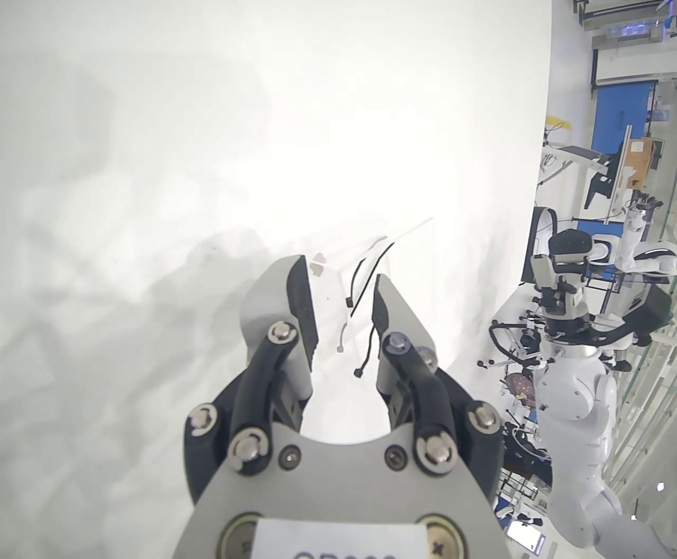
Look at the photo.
which is nearer, the spot at pixel (506, 200) or the spot at pixel (208, 323)
Answer: spot at pixel (208, 323)
which is nearer, the spot at pixel (330, 99) or the spot at pixel (417, 309)
Answer: spot at pixel (330, 99)
which is nearer, the spot at pixel (193, 379) or the spot at pixel (277, 394)
Answer: spot at pixel (277, 394)
How far do you reckon the spot at pixel (277, 394) is from the spot at pixel (208, 323) in millimeters?
Answer: 77
What's the distance from my viewpoint to the spot at pixel (445, 10) in millimeters?
Answer: 201
How far would I have to move to get from the spot at pixel (330, 99) to the spot at pixel (506, 200) in a straight line in millimeters?
Answer: 373
Tell me how far it is between the spot at pixel (445, 10) and the spot at pixel (417, 309). Report lengths in millimeters.
Answer: 278
